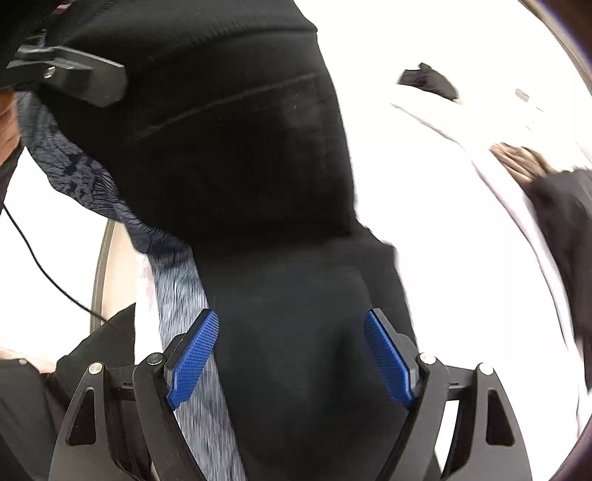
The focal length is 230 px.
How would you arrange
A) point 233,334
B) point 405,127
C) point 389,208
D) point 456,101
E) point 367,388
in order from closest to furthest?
point 367,388, point 233,334, point 389,208, point 405,127, point 456,101

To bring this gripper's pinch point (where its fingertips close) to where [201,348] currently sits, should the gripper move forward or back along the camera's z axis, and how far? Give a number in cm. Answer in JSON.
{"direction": "back", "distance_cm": 3.6}

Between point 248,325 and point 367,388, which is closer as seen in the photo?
point 367,388

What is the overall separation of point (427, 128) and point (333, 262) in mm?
422

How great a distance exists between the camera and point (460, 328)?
0.153 metres

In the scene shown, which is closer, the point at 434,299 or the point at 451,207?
the point at 434,299

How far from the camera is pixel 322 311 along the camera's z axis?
0.162m

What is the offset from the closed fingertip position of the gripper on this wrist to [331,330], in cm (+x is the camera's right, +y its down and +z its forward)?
(2.9, 2.1, 2.4)

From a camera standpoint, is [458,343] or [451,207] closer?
[458,343]

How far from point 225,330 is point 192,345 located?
0.262ft

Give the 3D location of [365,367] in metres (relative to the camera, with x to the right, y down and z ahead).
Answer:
(0.052, 0.080, 0.134)

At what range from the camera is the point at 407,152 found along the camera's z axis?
31.0cm

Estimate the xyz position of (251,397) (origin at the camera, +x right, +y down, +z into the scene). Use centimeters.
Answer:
(-2.7, 10.3, 13.3)

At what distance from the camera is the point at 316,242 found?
0.192 meters

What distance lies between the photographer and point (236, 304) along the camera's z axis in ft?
0.562

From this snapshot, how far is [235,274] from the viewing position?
18.6 cm

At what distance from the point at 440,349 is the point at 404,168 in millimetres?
249

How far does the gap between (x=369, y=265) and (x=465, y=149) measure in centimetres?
39.3

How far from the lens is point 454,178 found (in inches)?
11.02

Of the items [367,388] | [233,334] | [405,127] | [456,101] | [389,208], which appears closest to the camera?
[367,388]

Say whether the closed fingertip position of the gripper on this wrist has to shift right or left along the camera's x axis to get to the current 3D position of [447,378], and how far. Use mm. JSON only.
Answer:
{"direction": "right", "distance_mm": 53}

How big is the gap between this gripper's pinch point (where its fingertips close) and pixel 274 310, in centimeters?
4.0

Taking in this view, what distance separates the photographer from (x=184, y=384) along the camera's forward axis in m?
0.068

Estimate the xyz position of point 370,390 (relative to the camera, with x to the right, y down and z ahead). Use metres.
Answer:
(0.055, 0.095, 0.125)

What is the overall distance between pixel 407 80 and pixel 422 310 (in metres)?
1.639

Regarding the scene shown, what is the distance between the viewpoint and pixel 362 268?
17.6cm

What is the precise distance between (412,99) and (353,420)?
695 millimetres
